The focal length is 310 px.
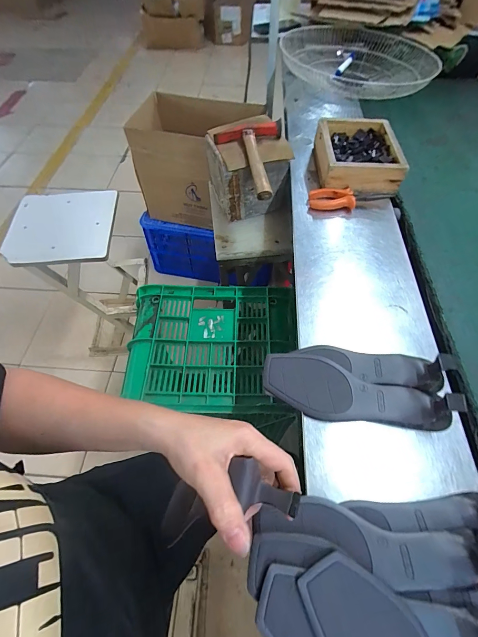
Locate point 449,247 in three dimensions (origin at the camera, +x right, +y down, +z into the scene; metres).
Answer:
(0.398, -0.135, 0.579)

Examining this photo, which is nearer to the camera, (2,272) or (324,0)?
(324,0)

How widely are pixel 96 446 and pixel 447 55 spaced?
150.2 centimetres

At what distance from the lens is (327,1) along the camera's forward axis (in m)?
0.952

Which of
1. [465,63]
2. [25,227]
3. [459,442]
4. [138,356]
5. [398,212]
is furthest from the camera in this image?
[465,63]

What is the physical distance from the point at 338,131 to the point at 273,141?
152 mm

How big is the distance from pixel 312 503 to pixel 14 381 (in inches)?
13.16

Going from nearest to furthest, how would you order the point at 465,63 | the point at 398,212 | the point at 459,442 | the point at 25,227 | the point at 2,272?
the point at 459,442 → the point at 398,212 → the point at 25,227 → the point at 465,63 → the point at 2,272

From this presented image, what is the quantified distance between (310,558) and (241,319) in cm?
50.5

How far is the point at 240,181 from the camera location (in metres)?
0.668

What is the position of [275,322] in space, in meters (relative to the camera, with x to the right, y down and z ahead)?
(0.085, 0.011, 0.727)

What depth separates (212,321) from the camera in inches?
29.04

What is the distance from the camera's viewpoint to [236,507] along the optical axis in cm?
22.2

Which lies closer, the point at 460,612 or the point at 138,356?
the point at 460,612

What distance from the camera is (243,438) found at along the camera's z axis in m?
0.274

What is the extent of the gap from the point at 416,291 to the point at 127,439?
477 millimetres

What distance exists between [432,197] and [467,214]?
7.7 cm

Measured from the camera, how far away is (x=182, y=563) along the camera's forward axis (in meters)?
0.452

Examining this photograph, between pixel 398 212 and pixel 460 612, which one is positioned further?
pixel 398 212

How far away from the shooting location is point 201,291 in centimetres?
77.5

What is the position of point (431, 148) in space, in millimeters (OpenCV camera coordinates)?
(496, -436, 788)

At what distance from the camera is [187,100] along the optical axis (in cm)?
123.3

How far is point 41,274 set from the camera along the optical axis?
3.233 ft
